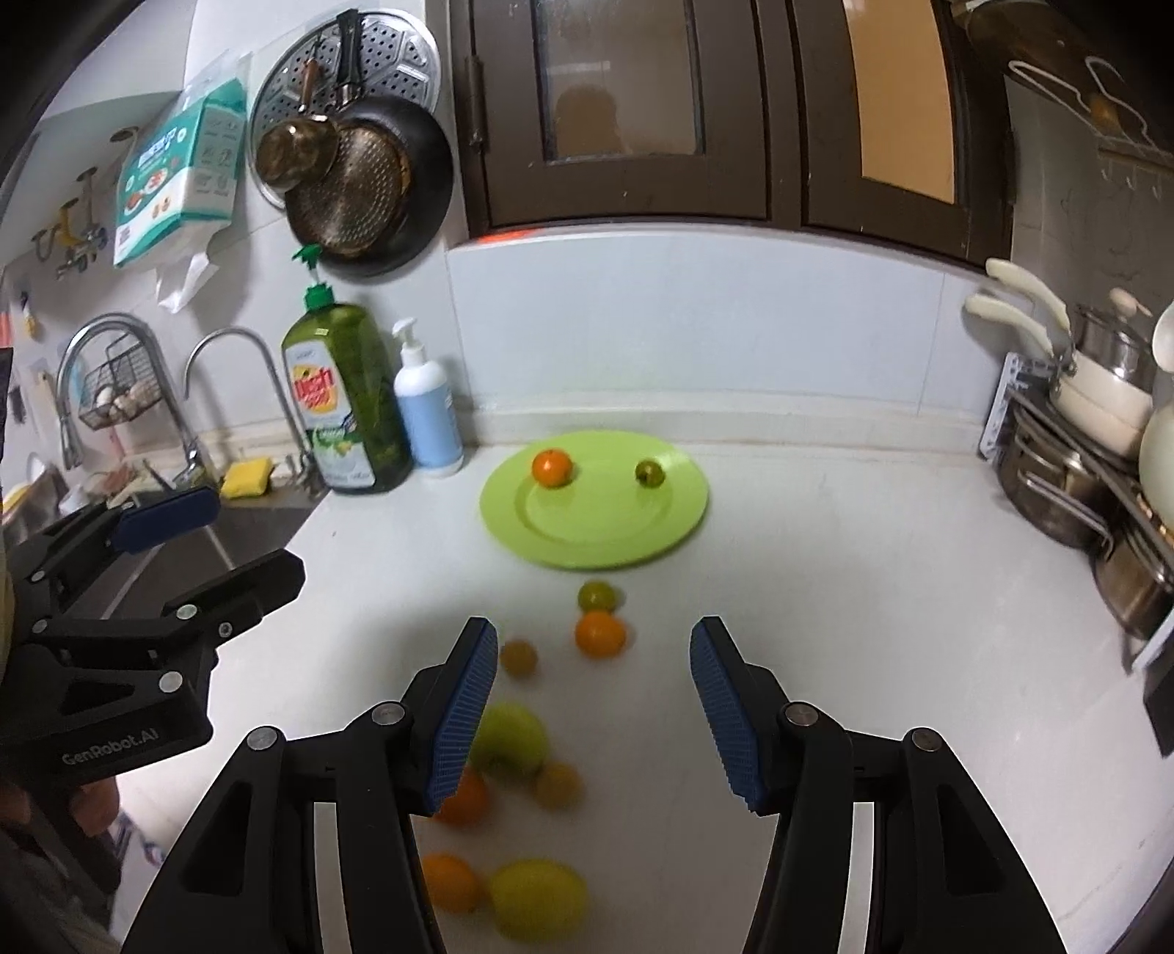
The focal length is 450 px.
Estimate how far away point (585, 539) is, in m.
0.407
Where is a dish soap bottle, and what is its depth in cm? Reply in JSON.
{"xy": [353, 397], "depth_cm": 42.2}
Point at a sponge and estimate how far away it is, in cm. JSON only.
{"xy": [246, 478], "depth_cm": 54.9}
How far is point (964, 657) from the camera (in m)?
0.258
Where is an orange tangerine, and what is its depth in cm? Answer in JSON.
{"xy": [551, 468], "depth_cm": 45.5}
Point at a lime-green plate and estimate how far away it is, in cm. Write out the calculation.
Position in the image: (661, 529)
Opposite edges: (479, 500), (709, 500)
Size in pixels = 709 - 479 = 230 px
Real size ≈ 22.2 cm
Depth = focal length · real size / size in pixels = 450 · 22.2 / 230 = 43.4 cm
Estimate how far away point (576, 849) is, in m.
0.200
